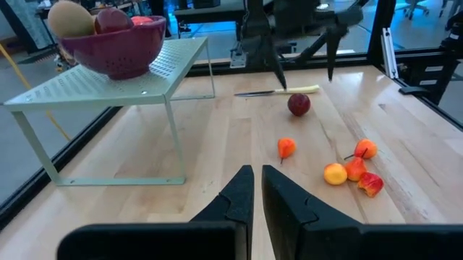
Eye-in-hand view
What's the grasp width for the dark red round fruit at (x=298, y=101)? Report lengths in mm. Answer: 44 mm
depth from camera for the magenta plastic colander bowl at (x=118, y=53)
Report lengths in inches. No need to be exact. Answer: 12 in
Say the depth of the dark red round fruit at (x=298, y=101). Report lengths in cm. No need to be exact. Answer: 48 cm
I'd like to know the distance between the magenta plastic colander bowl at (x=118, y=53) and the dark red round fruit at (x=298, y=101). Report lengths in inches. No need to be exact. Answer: 13 in
